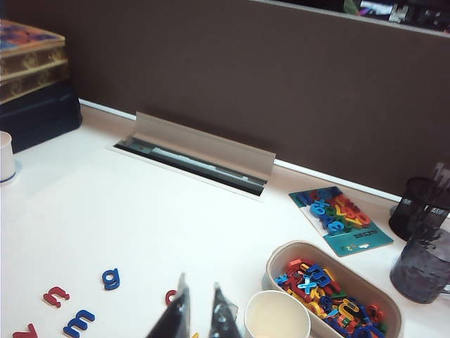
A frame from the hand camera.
How far away from the viewer does the cup at pixel column 275, row 315 sit?
Answer: 39.5 cm
How far to the left or right of where the gripper is pointing is the cup at pixel column 275, row 315?
Answer: right 6.3 cm
Which one, up or down in the camera frame, makes the tool point straight at the cup at pixel column 275, row 315?
Answer: down
